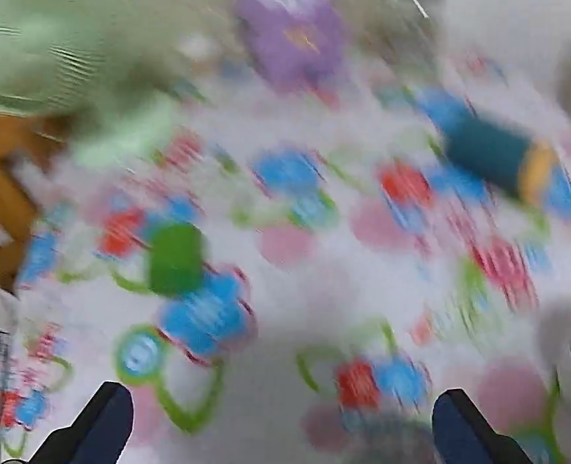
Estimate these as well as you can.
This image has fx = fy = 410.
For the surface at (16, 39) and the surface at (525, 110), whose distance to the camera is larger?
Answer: the surface at (525, 110)
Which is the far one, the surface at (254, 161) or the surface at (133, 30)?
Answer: the surface at (133, 30)
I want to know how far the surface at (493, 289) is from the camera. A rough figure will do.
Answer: about 30 centimetres
